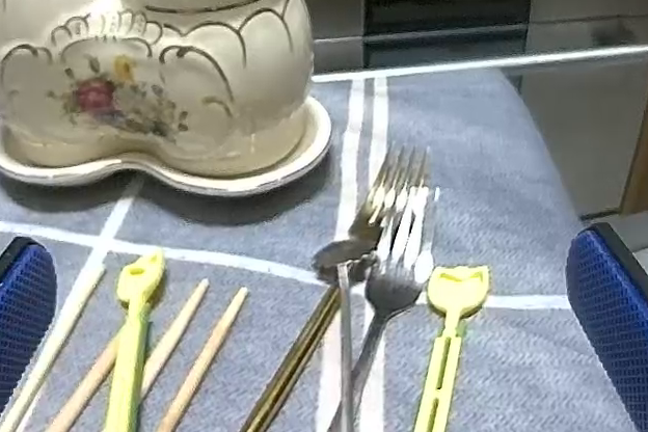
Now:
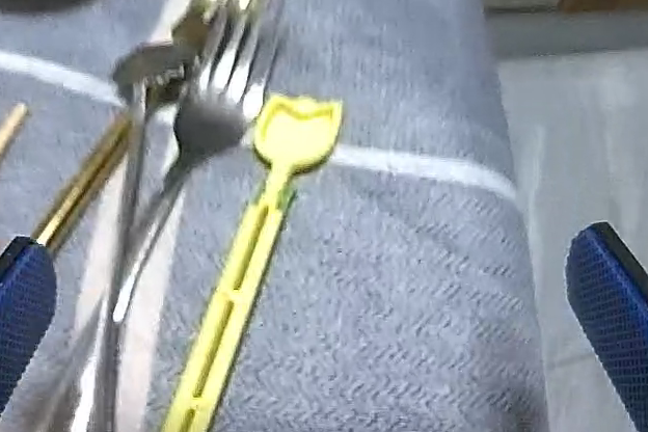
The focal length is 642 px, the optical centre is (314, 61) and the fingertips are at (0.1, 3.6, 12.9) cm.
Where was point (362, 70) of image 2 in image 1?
[495, 246]
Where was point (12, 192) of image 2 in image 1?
[248, 349]
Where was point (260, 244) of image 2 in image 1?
[449, 361]
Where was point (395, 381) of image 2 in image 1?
out of view
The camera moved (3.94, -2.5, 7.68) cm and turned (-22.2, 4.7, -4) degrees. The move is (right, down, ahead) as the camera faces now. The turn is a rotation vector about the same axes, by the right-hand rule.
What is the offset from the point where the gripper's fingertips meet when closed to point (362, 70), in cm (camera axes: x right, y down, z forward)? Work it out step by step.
In image 1: (495, 246)
Lens distortion: too large to triangulate
Depth ≈ 21.1 cm
Right of the camera = (x - centre x) × depth / focal length = (362 - 314) × 21.1 / 642 = 1.6 cm
Down from the camera = (y - centre y) × depth / focal length = (70 - 61) × 21.1 / 642 = 0.3 cm
Offset = (right, down, depth) - fingertips = (1.6, 0.3, 21.1) - (0.1, 3.6, 12.9) = (1.5, -3.3, 8.2) cm
If I closed now, would that point be between the fingertips? no
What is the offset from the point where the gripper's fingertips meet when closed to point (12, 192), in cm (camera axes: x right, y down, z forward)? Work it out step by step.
In image 1: (248, 349)
Lens distortion: too large to triangulate
Depth ≈ 17.1 cm
Right of the camera ≈ -8.9 cm
Down from the camera ≈ 3.9 cm
Offset = (right, down, depth) - fingertips = (-8.9, 3.9, 17.1) - (0.1, 3.6, 12.9) = (-9.0, 0.3, 4.2) cm
If I closed now, would that point be between the fingertips? no
